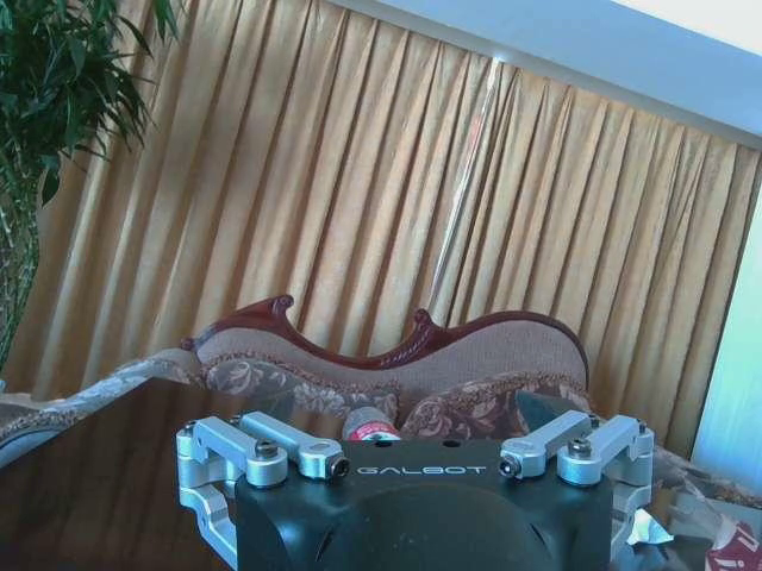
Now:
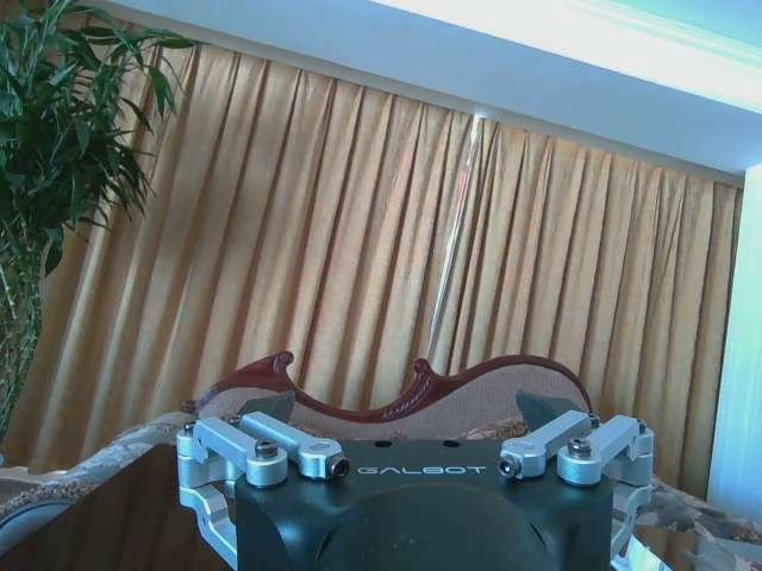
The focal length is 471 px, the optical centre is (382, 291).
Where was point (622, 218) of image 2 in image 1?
[637, 177]
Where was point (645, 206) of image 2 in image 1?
[663, 166]
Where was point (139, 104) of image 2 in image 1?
[139, 25]
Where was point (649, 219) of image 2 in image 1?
[665, 180]
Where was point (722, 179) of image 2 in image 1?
[747, 141]
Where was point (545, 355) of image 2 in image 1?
[547, 312]
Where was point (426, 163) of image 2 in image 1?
[439, 108]
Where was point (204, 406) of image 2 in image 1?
[202, 344]
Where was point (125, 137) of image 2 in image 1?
[124, 61]
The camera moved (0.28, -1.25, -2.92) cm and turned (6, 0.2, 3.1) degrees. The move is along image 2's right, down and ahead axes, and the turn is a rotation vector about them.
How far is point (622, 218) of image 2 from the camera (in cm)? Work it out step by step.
In image 1: (637, 177)
Lens distortion: small
Corrected for the turn = (637, 177) rotated by (-6, -0.2, -3.1) degrees = (625, 215)
Shift in x = 625 - 622 = 3 px, too small to triangulate
Depth by eye ≈ 275.9 cm
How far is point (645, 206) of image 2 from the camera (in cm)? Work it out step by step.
In image 1: (663, 166)
Lens distortion: small
Corrected for the turn = (663, 166) rotated by (-6, -0.2, -3.1) degrees = (649, 203)
Shift in x = 649 - 645 = 4 px, too small to triangulate
Depth by eye ≈ 279.4 cm
